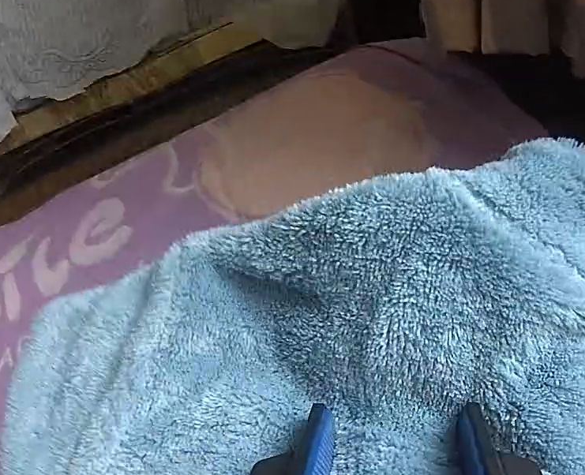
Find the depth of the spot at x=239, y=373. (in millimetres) The camera is 121 mm from the spot at x=239, y=373.
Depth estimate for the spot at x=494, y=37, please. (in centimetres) Approximately 26.6 cm.
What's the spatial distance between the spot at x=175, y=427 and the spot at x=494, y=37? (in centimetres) Roughly 27.3 cm in a straight line.
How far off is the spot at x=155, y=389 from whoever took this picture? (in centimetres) About 12.4 cm from the camera.
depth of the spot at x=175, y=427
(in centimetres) Estimated at 11.3 cm.
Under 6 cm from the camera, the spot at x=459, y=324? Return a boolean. False
